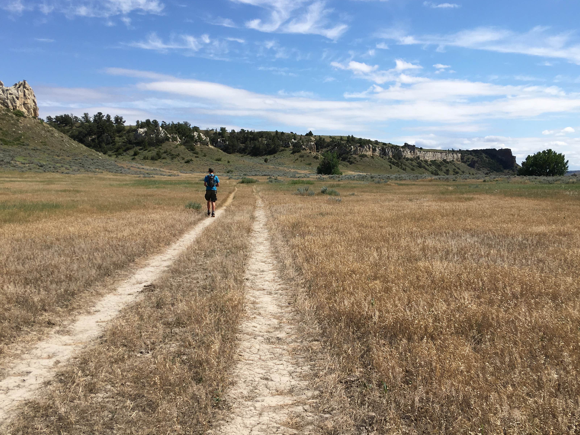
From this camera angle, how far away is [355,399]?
406 centimetres

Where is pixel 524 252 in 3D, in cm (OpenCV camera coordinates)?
(709, 109, 1106)

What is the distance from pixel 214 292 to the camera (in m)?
7.71

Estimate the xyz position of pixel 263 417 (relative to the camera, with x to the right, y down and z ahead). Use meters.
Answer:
(-0.28, 2.11, 3.81)

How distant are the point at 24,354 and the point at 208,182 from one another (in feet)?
53.0

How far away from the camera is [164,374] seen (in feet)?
14.7

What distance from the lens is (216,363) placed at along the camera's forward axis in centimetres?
473

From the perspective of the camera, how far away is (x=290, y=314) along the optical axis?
687 centimetres

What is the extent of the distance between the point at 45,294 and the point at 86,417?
4.39m

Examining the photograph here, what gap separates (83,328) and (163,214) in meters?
14.8

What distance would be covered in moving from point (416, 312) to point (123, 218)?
55.3 feet

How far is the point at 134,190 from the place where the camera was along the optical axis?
139 feet

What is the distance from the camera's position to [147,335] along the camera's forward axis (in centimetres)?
578

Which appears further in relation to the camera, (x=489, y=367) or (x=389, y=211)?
(x=389, y=211)

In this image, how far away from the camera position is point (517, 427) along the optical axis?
3210mm

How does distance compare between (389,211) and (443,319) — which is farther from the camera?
(389,211)

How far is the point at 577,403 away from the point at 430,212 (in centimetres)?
1960

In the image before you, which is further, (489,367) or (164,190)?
(164,190)

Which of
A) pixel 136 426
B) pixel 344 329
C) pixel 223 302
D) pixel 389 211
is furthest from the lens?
pixel 389 211

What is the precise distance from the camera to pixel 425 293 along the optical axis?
719 cm

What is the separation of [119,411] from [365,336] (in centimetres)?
339

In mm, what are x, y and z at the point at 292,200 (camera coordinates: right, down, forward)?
(190, -1304, 30250)

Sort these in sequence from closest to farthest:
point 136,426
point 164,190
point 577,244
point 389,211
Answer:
point 136,426, point 577,244, point 389,211, point 164,190
